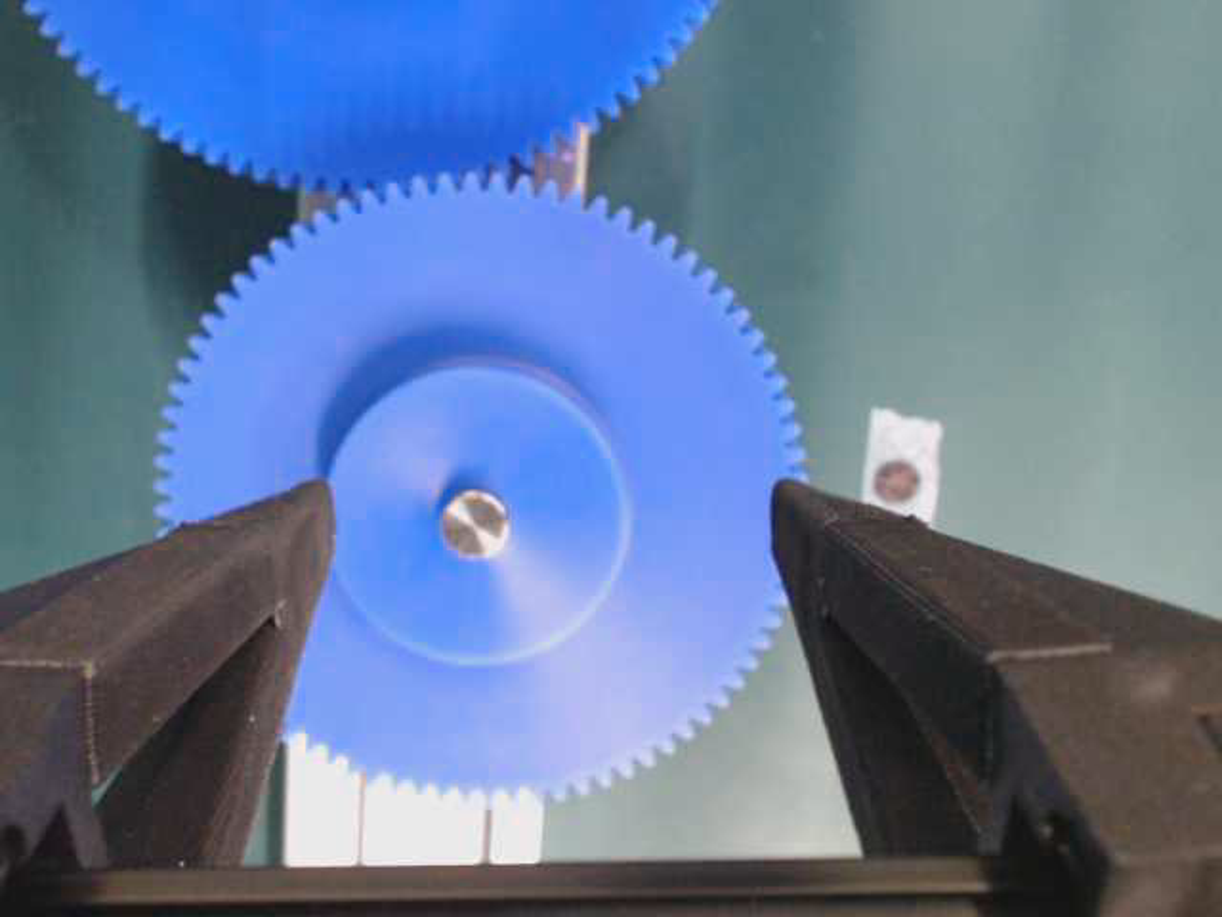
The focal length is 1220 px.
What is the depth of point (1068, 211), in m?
0.288
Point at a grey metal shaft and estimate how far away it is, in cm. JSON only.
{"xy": [476, 522], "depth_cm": 19.0}
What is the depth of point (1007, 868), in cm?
9.7
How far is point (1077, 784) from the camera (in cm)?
8.9
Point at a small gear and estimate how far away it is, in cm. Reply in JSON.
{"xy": [480, 480], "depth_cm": 19.1}
